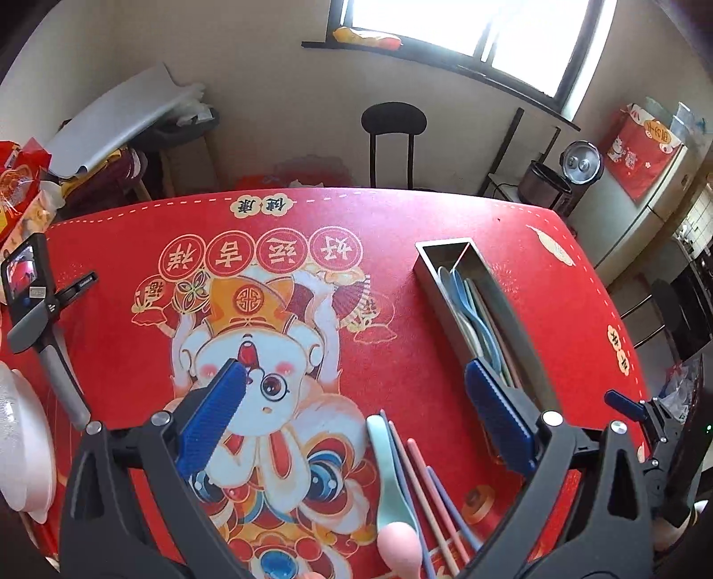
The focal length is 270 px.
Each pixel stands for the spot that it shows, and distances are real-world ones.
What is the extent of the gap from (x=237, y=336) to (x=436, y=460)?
251mm

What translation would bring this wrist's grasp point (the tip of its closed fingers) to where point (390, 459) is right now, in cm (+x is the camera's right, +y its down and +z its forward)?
(3.1, 12.4, 8.3)

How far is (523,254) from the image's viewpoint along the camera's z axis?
0.444m

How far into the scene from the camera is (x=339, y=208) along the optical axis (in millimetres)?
426

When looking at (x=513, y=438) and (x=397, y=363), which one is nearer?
(x=513, y=438)

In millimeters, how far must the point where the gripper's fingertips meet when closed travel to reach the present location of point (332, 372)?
156

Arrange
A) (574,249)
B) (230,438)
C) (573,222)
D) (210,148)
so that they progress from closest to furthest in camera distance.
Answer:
(230,438), (574,249), (210,148), (573,222)

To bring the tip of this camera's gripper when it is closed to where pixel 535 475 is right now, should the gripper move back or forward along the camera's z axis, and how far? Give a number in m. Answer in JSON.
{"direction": "back", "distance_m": 0.086}

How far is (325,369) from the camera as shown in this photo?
10.86 inches

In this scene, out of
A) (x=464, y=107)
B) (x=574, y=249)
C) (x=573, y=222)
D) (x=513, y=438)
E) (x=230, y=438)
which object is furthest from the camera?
(x=573, y=222)

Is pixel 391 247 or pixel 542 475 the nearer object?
pixel 542 475

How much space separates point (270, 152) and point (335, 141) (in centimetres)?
28.2

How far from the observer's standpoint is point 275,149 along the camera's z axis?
102.7 centimetres

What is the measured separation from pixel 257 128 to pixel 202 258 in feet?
2.847

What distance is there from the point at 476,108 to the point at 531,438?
1368 millimetres

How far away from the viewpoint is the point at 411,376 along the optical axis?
0.286 metres

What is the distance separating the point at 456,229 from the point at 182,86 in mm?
1088

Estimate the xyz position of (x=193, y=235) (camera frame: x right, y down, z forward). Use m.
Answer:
(-0.240, -0.075, 0.350)

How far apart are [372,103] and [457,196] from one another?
28.36 inches

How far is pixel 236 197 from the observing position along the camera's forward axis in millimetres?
408

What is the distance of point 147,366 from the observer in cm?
23.3

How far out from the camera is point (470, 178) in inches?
53.28

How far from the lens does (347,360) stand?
0.936 feet

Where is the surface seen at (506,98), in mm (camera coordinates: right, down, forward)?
(717, -897, 932)

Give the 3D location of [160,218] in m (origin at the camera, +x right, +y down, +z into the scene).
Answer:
(-0.324, -0.112, 0.359)

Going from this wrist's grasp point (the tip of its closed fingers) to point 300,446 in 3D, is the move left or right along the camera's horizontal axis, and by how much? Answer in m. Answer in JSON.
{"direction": "left", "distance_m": 0.053}

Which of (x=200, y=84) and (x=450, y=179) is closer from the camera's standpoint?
(x=200, y=84)
